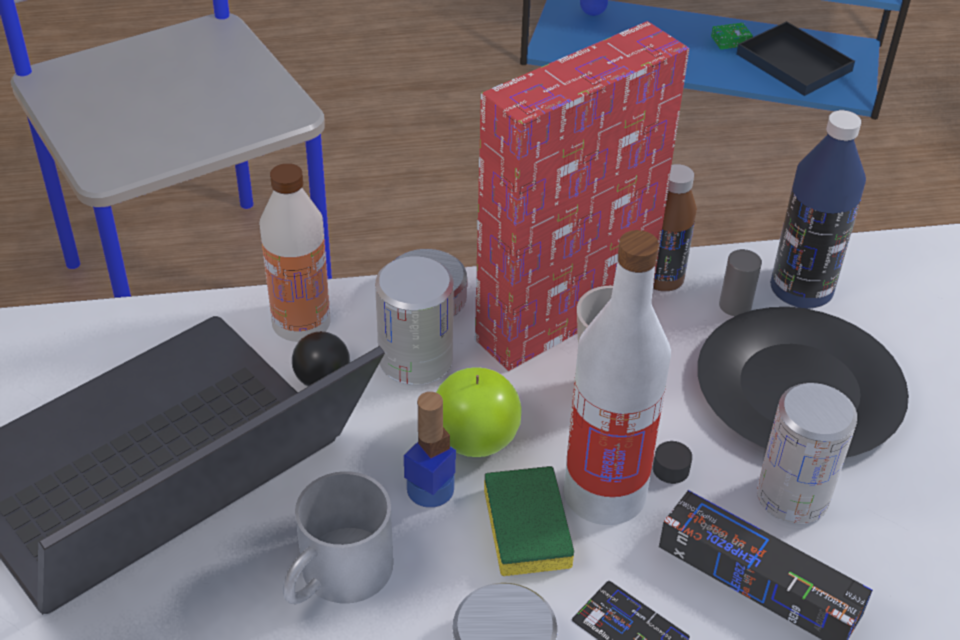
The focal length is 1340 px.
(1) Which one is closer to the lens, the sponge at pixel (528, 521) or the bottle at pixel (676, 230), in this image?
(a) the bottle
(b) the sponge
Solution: (b) the sponge
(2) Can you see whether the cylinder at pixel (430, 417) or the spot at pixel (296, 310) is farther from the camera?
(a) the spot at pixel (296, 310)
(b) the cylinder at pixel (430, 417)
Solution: (a) the spot at pixel (296, 310)
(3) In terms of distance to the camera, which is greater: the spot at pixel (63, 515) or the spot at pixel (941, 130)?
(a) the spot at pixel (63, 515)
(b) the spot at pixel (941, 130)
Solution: (b) the spot at pixel (941, 130)
